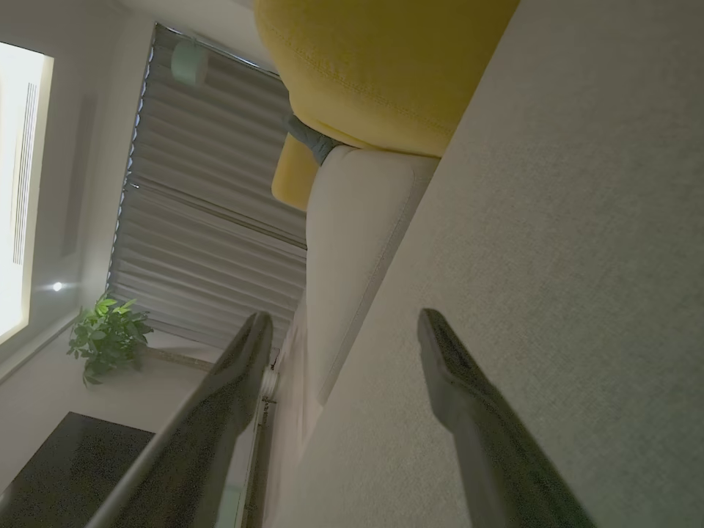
(1) how much further back is the point at (83, 245) compared to the point at (39, 185)
Solution: about 93cm
(2) How far are the point at (15, 227) and the point at (39, 185) from each other?
Solution: about 40cm
(3) Checking: how far is the point at (195, 141) from my camera right now?
Solution: about 361cm
(4) Depth estimate for the point at (138, 78), please.
Solution: about 339cm
(5) Depth estimate for the point at (15, 227), please.
Solution: about 282cm
